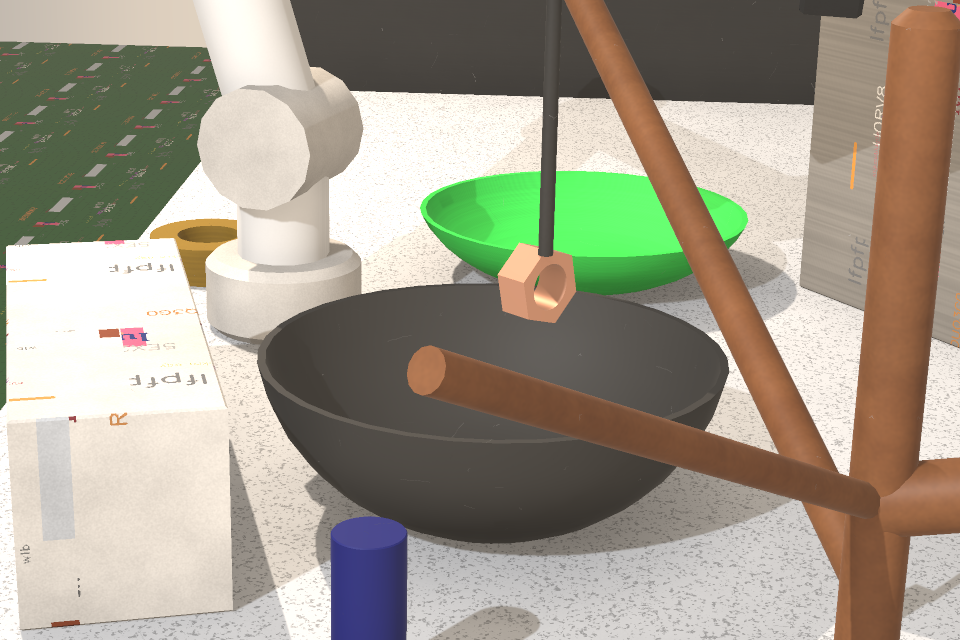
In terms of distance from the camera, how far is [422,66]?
1382 millimetres

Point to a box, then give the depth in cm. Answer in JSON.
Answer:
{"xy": [113, 437], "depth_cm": 56.4}

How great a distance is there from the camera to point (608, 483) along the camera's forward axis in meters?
0.605

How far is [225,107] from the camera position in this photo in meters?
0.812

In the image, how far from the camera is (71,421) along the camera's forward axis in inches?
22.02

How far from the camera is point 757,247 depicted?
3.310 feet

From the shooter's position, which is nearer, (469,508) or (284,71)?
(469,508)

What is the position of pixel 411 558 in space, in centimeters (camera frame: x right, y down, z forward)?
(-2.4, 8.2, 63.3)

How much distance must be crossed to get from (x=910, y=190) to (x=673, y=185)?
0.285 feet

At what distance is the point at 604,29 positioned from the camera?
0.361m

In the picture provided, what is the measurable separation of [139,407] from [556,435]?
0.667 ft

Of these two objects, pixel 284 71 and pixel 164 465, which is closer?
pixel 164 465

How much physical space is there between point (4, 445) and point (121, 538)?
0.164 m

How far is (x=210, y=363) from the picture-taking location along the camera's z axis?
607 millimetres

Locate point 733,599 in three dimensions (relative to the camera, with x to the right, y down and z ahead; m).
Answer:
(0.084, 0.093, 0.609)

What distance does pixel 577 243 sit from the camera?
0.994m

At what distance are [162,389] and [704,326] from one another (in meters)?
0.362

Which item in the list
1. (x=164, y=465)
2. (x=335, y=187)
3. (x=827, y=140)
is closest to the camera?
(x=164, y=465)
